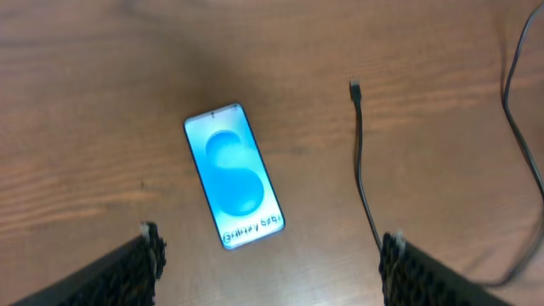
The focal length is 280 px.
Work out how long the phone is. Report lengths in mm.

It's about 158 mm long.

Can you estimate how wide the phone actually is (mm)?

Something like 74 mm.

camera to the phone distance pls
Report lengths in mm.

The camera is 317 mm from the phone.

